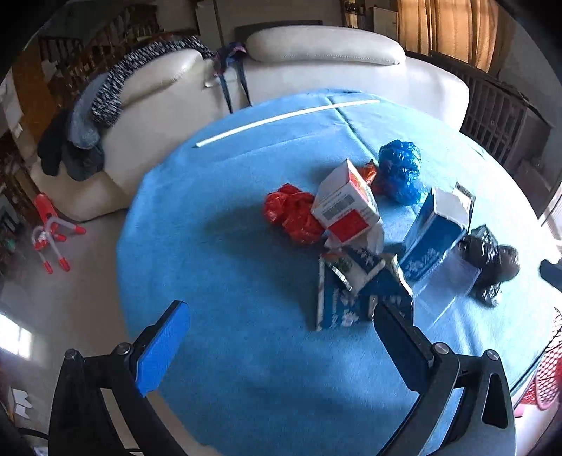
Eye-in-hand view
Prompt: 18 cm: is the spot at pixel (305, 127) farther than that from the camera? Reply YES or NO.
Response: YES.

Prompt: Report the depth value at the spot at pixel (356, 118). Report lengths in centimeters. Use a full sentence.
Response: Seen from the camera, the spot at pixel (356, 118) lies at a depth of 44.1 cm.

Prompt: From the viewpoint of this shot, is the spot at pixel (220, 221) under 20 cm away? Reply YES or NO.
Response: NO.

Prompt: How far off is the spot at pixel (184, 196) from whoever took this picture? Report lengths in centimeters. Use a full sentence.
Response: The spot at pixel (184, 196) appears at a camera distance of 31.7 cm.

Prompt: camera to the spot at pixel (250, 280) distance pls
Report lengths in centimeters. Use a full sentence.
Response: The depth of the spot at pixel (250, 280) is 22.2 cm.

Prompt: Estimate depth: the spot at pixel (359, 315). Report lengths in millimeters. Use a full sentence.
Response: Measured from the camera, the spot at pixel (359, 315) is 182 mm away.

